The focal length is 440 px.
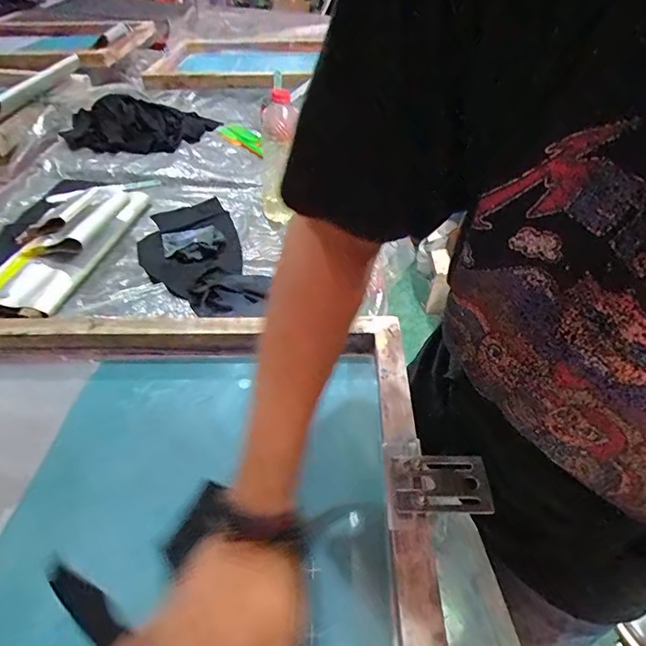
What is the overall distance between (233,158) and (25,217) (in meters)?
0.465

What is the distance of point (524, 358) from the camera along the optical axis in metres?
0.264

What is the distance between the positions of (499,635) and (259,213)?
2.483 ft

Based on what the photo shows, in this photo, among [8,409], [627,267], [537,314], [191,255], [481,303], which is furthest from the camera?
[191,255]

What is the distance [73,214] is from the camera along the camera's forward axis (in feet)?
2.426

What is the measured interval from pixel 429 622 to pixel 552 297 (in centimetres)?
24.6

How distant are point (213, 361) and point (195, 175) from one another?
61.1 centimetres

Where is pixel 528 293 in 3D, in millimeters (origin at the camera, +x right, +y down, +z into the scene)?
(113, -16, 242)

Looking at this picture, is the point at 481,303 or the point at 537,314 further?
the point at 481,303

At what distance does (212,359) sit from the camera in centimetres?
55.5

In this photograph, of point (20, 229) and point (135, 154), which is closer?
point (20, 229)

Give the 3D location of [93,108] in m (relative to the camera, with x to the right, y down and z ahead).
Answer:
(-0.586, -0.547, 1.126)

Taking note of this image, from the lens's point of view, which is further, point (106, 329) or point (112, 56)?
point (112, 56)

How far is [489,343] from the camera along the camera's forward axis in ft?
0.934

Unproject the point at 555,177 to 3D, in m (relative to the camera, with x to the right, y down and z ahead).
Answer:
(0.103, -0.064, 0.195)

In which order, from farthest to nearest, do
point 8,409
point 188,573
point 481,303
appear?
point 8,409, point 188,573, point 481,303

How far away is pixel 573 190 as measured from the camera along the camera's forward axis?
0.639 feet

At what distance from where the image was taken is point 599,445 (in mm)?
267

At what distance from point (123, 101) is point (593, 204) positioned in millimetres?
1233

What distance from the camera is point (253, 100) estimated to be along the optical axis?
1329 millimetres

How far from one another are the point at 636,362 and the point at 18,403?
60.1 centimetres

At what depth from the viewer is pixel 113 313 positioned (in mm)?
654

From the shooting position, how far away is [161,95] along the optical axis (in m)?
1.381
